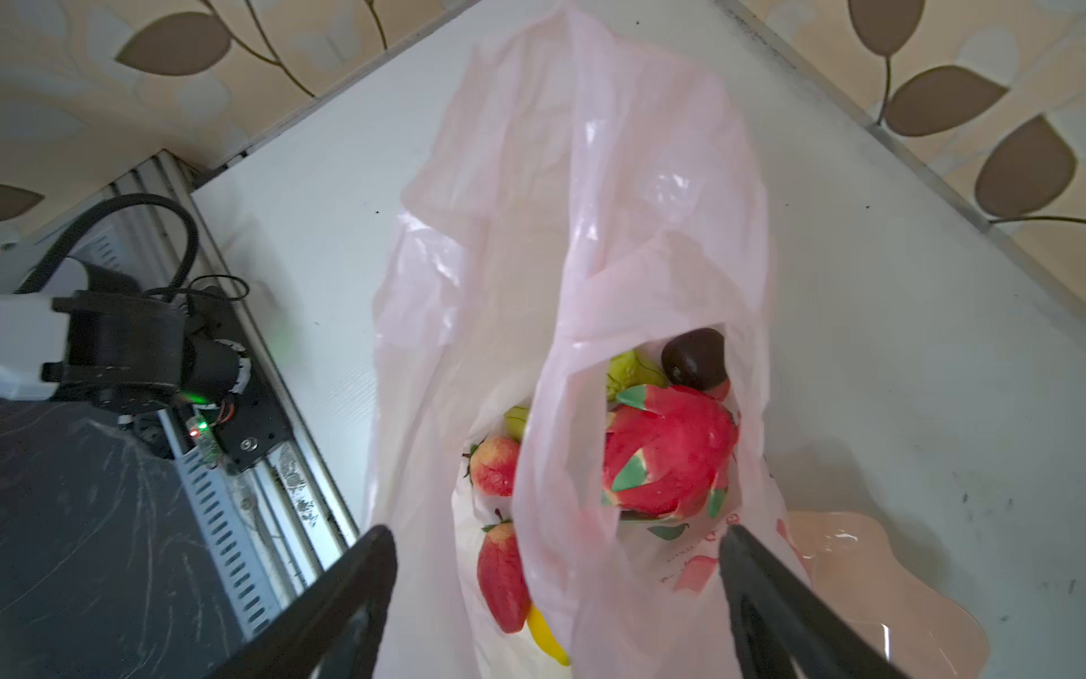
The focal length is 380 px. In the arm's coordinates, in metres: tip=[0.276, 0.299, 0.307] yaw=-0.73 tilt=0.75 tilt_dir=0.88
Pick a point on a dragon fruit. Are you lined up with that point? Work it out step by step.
Dragon fruit: pixel (671, 452)
Where the gripper would land if lowered straight down: (562, 477)
Gap right in the picture ≈ 0.082 m
Gap up in the picture ≈ 0.022 m
Picture right, in the arm's axes = (cos(yaw), sin(yaw)) = (cos(-0.73), sin(-0.73)) = (0.745, -0.667)
Picture up, in the arm's axes = (-sin(yaw), cos(yaw)) = (0.667, 0.745)
Move = gap right × picture right + gap up × picture up = 0.082 × (0.745, -0.667) + 0.022 × (0.667, 0.745) = (0.076, -0.038) m
Goal = tip + move = (0.276, 0.299) + (0.076, -0.038) = (0.352, 0.261) m
Length of the move = √(0.076² + (-0.038)²) = 0.085 m
Lined up (within 0.02 m)? 0.085 ≥ 0.02, so no
